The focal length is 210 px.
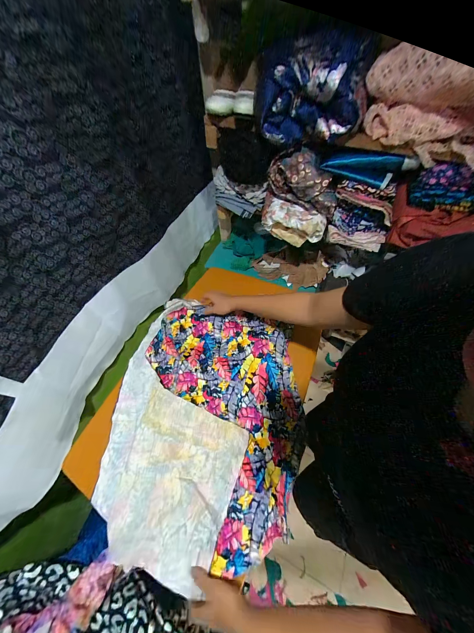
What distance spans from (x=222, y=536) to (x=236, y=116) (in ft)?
3.282

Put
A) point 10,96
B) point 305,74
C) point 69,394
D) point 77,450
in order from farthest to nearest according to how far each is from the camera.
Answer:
point 69,394, point 77,450, point 305,74, point 10,96

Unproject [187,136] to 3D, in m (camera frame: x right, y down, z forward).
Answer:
(-0.152, -0.550, 0.657)

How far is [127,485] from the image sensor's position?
0.474 meters

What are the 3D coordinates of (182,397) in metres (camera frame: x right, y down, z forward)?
(-0.138, 0.207, 0.548)

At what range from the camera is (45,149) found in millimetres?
390

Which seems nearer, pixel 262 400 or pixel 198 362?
pixel 262 400

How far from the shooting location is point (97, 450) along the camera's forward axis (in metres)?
0.565

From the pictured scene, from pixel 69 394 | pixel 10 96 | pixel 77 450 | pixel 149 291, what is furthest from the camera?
pixel 149 291

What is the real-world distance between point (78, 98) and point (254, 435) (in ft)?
2.424

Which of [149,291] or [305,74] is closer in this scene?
[305,74]

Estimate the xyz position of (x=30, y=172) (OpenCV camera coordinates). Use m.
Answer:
(-0.371, -0.258, 0.386)

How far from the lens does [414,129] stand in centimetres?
49.8

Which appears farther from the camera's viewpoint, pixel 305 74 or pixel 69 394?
pixel 69 394

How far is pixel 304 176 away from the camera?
0.629 meters

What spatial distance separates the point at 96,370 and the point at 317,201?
875 mm

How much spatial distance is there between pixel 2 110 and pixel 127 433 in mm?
651

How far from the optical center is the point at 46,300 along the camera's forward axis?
1.571ft

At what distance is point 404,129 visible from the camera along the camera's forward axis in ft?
1.667

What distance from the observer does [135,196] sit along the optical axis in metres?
0.576

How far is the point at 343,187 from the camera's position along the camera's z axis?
0.635 meters

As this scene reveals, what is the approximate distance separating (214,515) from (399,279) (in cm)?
73.9

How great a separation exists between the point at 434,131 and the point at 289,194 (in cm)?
34.6
